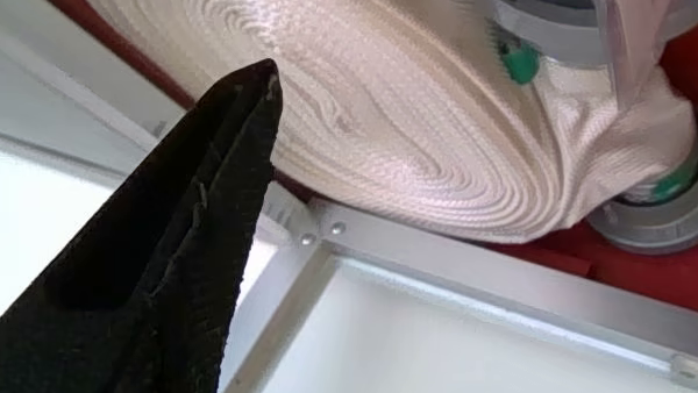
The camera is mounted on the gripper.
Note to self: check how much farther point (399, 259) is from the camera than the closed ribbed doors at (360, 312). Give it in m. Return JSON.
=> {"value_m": null}
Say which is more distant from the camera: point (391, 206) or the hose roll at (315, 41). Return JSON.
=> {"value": "point (391, 206)"}
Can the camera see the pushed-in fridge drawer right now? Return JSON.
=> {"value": false}
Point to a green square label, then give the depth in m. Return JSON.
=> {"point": null, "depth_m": null}
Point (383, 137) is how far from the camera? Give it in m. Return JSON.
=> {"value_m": 0.39}
